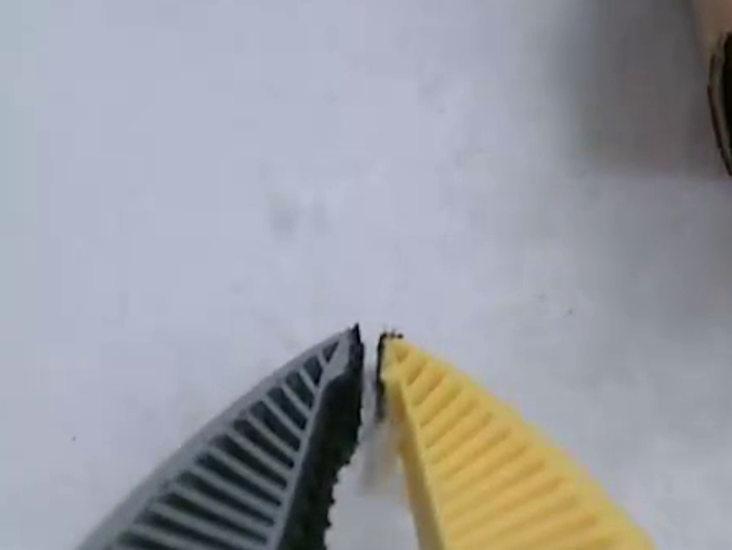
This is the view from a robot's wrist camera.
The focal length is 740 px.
How long would a straight line from point (x=729, y=400) to point (x=719, y=12) be? In centimeters, please. Round it. approximately 8 centimeters
how far is it point (x=240, y=33) to point (x=155, y=185)
In centimeters, please. Round it. approximately 7 centimeters
What's the range from the camera to point (x=48, y=140)? In centimeters, please. Round it. approximately 31 centimeters
Give the depth of point (x=691, y=348) relative to the camera. In centimeters, please. Round it. approximately 16 centimeters
Where along the depth axis is point (x=421, y=476), counting from the camera? In centimeters, please. Round it. approximately 11 centimeters
